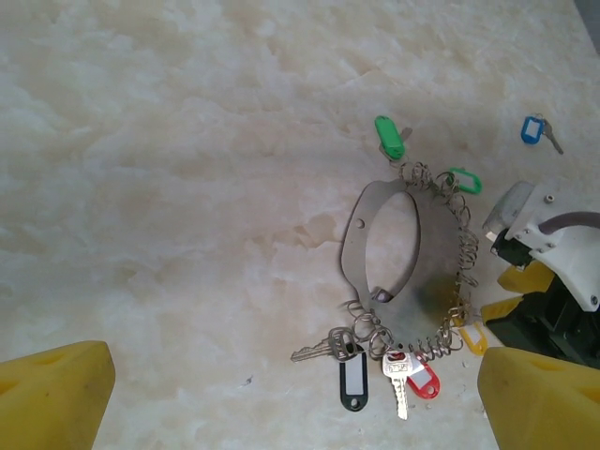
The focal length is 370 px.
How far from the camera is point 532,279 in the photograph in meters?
0.303

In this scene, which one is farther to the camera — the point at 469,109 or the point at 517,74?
the point at 517,74

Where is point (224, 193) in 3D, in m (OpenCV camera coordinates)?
(-0.054, -0.027, 0.287)

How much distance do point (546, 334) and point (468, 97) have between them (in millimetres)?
302

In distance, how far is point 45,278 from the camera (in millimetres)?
226

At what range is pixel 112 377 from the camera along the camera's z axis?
0.096 metres

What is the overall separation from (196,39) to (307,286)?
23.2 cm

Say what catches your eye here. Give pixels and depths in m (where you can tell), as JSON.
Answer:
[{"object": "keyring", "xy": [353, 239]}, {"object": "blue key", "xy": [532, 129], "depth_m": 0.461}]

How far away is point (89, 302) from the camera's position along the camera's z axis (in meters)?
0.230

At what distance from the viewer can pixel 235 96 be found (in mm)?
317

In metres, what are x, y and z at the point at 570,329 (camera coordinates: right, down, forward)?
(0.175, 0.064, 0.231)

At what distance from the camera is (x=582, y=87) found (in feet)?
1.817

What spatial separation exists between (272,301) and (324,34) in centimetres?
28.0

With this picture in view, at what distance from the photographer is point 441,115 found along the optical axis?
411mm

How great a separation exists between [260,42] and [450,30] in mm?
275

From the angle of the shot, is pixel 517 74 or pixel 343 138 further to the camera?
pixel 517 74

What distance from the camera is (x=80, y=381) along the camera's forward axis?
0.266 feet
